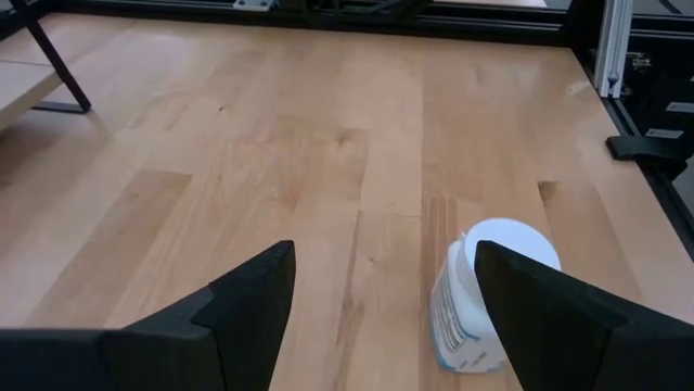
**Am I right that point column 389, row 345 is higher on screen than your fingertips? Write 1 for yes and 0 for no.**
0

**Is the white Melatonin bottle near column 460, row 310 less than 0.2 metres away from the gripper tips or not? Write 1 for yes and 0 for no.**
1

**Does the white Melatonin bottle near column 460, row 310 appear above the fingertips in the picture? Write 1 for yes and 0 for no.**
0

